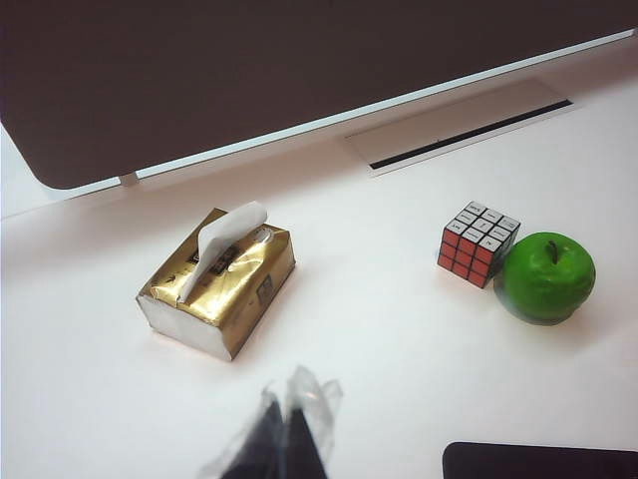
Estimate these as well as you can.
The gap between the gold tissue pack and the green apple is 8 in.
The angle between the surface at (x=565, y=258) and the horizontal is 1 degree.
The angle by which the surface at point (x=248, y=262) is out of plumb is 81 degrees.
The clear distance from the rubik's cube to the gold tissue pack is 6 in.
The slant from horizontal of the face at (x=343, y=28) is 88 degrees.
